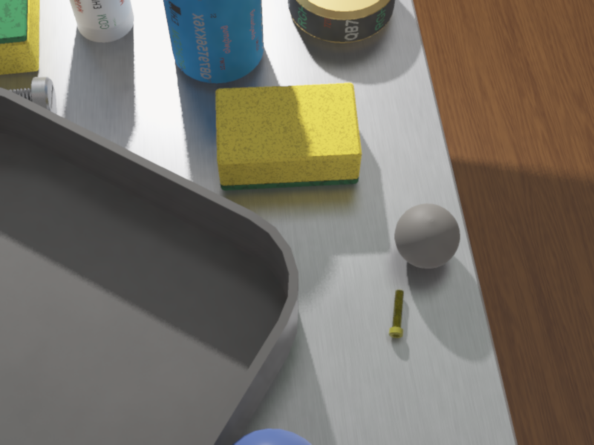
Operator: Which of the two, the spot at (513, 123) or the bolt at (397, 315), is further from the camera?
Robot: the spot at (513, 123)
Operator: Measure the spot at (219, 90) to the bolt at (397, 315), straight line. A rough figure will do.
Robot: about 199 millimeters
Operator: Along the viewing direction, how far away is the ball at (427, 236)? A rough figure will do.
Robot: about 555 millimeters
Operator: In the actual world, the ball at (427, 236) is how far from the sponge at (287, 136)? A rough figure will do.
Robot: about 118 millimeters
